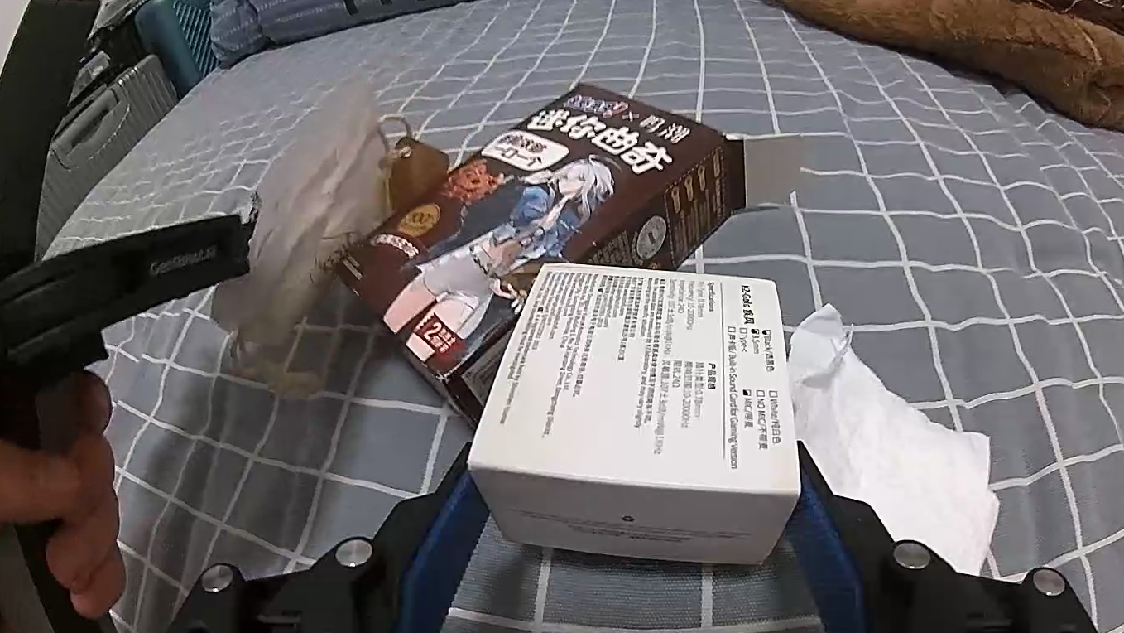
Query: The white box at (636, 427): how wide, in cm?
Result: 6.7 cm
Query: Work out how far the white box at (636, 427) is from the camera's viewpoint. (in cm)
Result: 10.5 cm
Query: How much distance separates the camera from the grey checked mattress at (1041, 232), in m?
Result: 0.229 m
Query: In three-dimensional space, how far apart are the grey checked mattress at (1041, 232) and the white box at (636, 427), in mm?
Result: 279 mm
